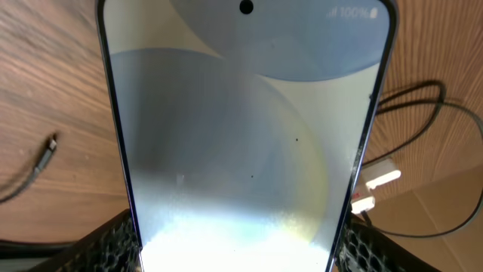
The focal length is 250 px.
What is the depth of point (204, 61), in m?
0.067
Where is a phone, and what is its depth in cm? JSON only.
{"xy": [245, 78], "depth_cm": 6.9}
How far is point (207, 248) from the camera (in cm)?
9.2
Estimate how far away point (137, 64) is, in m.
0.068
